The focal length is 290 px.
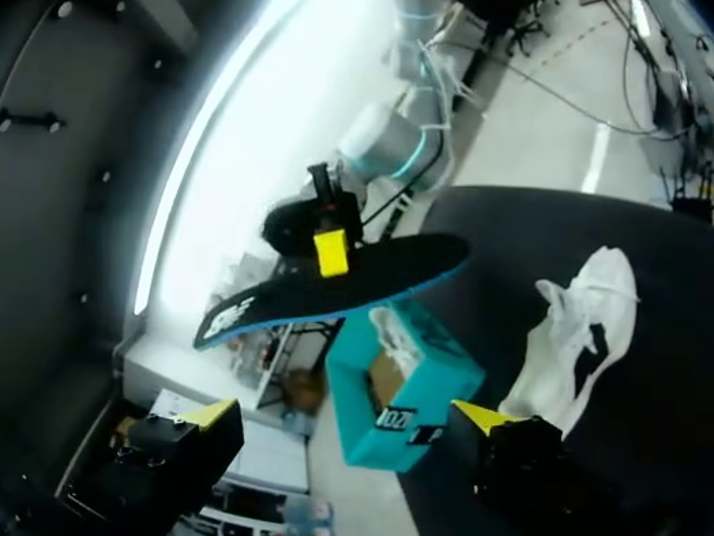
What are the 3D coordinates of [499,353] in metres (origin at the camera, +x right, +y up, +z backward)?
(0.263, -0.151, -0.465)

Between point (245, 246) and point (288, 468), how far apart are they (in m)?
2.51

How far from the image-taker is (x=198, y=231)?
2.94 metres

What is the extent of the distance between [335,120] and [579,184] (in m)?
2.48

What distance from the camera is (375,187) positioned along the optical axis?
3.17m

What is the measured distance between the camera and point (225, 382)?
10.374 feet

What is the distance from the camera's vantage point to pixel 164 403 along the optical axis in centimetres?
239.7

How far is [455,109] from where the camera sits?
3073 mm

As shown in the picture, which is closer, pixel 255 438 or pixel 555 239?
pixel 555 239

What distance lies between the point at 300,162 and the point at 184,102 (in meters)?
1.49

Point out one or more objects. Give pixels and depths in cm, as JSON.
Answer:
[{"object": "insole", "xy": [334, 283], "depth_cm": 22.1}]

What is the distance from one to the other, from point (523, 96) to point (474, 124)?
2.330 feet

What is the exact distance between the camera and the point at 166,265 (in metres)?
2.98

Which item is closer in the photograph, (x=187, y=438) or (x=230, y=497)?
(x=187, y=438)

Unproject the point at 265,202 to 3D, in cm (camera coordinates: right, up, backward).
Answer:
(-98.9, 72.6, -297.0)

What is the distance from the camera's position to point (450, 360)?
0.46m

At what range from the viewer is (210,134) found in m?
2.66

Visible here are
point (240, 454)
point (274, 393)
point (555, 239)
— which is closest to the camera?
point (555, 239)
